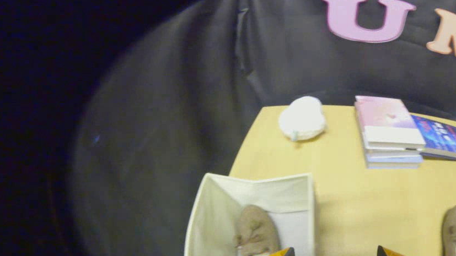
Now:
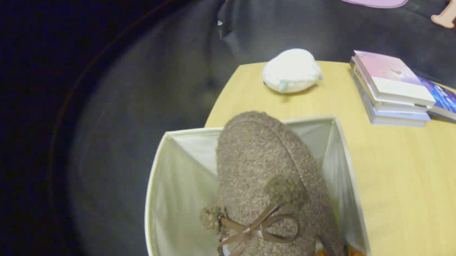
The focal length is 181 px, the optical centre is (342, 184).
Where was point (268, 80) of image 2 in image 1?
[282, 129]
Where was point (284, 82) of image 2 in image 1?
[295, 133]
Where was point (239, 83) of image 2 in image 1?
[261, 127]
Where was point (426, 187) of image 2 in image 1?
[411, 225]
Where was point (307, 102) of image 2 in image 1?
[315, 149]
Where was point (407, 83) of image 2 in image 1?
[399, 129]
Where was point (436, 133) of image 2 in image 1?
[431, 173]
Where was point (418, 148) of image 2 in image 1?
[408, 189]
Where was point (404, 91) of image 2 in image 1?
[394, 137]
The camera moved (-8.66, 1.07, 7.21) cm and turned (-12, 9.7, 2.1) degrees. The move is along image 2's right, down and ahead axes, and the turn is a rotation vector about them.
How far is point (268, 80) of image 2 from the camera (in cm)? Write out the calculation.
In image 1: (282, 129)
Lens distortion: too large to triangulate
Estimated depth ≈ 33.8 cm
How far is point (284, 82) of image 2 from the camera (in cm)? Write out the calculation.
In image 1: (295, 133)
Lens distortion: too large to triangulate
Estimated depth ≈ 33.4 cm
